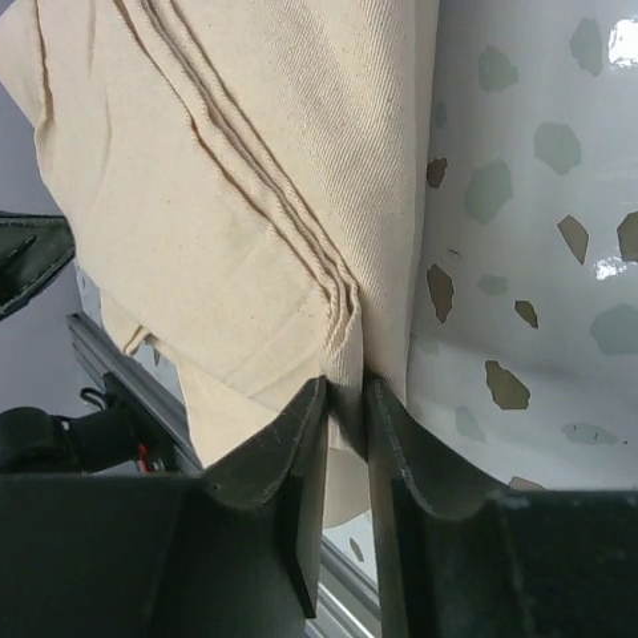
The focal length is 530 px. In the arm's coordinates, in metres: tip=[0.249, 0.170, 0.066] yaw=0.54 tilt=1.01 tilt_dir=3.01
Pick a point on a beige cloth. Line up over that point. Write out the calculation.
Beige cloth: pixel (231, 146)
Going straight down, the gripper lands at: (346, 390)
Gap right in the picture ≈ -0.056 m
Gap up in the picture ≈ 0.066 m
Picture right, in the arm's axes = (cos(yaw), sin(yaw)) = (cos(0.54), sin(0.54)) = (0.858, 0.514)
Picture up, in the arm's axes = (-sin(yaw), cos(yaw)) = (-0.514, 0.858)
Move = gap right · picture right + gap up · picture up = -0.056 · (0.858, 0.514) + 0.066 · (-0.514, 0.858) = (-0.082, 0.028) m
Goal = tip + move = (0.249, 0.170) + (-0.082, 0.028) = (0.167, 0.198) m
Length of the move = √((-0.082)² + 0.028²) = 0.087 m
Lined up to begin with (within 0.02 m)? 0.087 ≥ 0.02, so no
